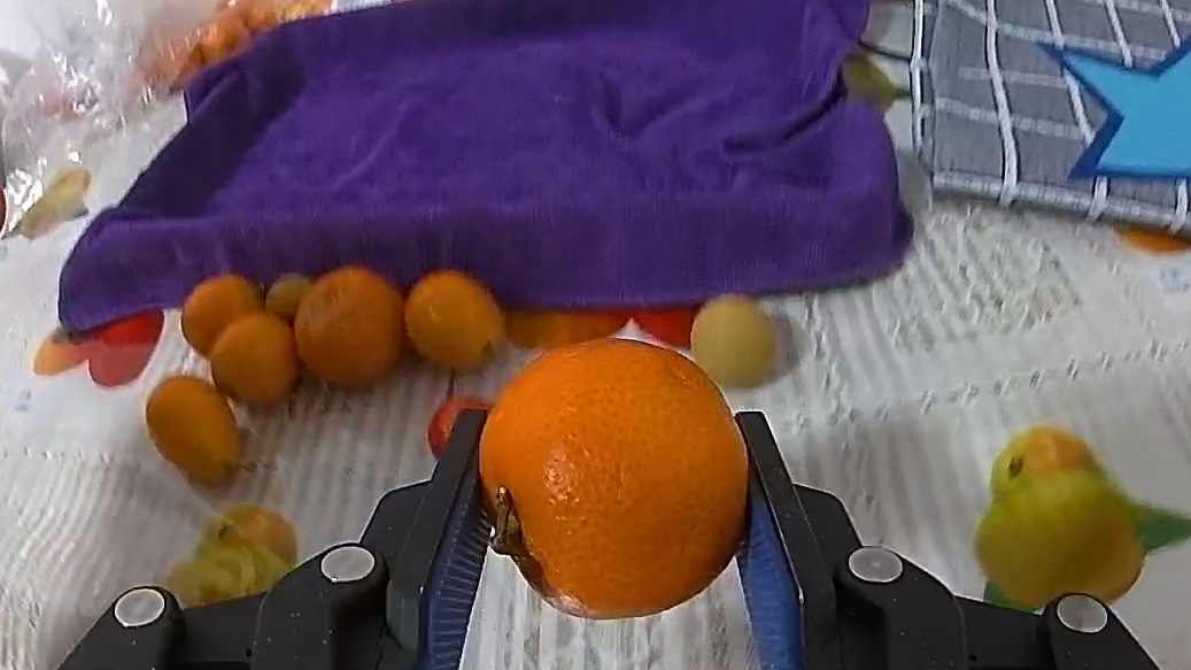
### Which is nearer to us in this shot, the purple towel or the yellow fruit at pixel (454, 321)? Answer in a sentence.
The yellow fruit is closest.

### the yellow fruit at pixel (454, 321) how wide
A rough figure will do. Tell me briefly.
Around 35 millimeters across.

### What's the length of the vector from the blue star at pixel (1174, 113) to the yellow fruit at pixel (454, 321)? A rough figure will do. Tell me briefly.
Close to 329 millimeters.

